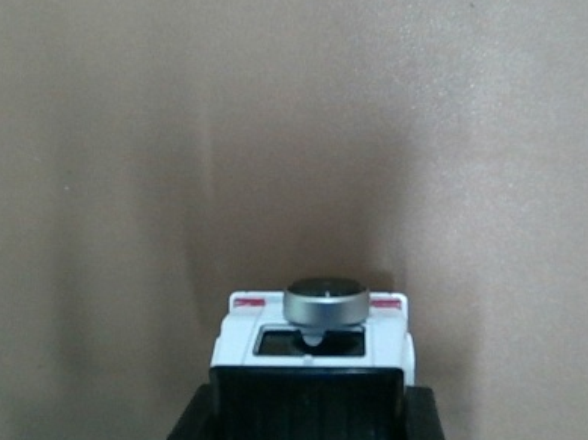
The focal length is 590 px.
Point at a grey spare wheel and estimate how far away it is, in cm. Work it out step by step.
Position in the image: (324, 301)
Edge pixels: (284, 303), (369, 303)
Span in the image = 369 - 284 = 85 px
Real span ≈ 2.0 cm
Depth = focal length × real span / span in the image = 590 × 2.0 / 85 = 13.9 cm
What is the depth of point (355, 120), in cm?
16.9
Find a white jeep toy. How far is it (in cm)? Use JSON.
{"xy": [242, 339], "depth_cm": 13.6}
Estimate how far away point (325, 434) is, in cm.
12.9
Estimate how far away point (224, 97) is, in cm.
16.8
